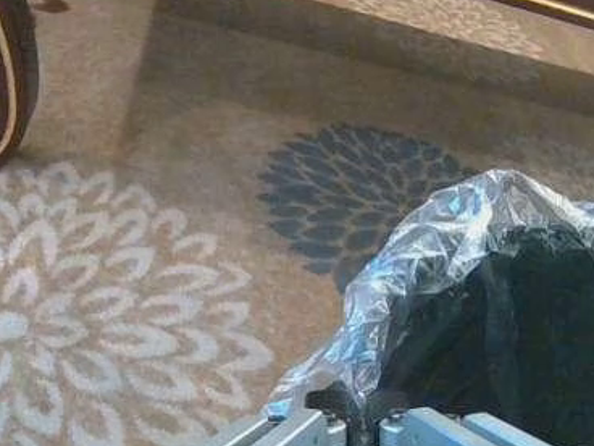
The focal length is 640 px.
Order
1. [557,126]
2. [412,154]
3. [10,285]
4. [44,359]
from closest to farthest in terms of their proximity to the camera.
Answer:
[44,359] < [10,285] < [412,154] < [557,126]

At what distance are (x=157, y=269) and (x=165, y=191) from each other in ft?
0.393

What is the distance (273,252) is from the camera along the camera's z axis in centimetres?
70.4

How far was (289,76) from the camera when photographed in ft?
3.268

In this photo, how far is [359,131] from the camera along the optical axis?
3.073 ft

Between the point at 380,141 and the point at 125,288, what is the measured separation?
46.6 centimetres

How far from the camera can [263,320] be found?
0.631 meters

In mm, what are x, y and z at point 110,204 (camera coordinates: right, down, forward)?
(-199, -19, 692)

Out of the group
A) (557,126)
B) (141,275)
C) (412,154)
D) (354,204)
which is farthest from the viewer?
(557,126)

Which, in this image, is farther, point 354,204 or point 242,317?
point 354,204

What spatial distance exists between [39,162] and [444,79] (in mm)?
724

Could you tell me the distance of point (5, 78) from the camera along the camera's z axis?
60.8 centimetres

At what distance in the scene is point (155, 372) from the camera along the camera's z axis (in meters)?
0.556

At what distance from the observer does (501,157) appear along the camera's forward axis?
99.7 centimetres

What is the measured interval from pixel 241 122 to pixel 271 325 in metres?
0.344

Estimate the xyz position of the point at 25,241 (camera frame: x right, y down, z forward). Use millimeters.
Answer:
(-262, 19, 623)

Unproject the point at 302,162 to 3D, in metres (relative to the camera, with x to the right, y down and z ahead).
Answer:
(0.008, -0.078, 0.841)

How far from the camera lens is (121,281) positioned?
61.8cm

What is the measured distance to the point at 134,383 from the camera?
1.780ft

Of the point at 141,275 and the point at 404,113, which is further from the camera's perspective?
the point at 404,113

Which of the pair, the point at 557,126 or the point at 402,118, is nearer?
the point at 402,118

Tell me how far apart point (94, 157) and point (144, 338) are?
0.257 metres

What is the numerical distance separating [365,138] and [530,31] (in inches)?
29.64
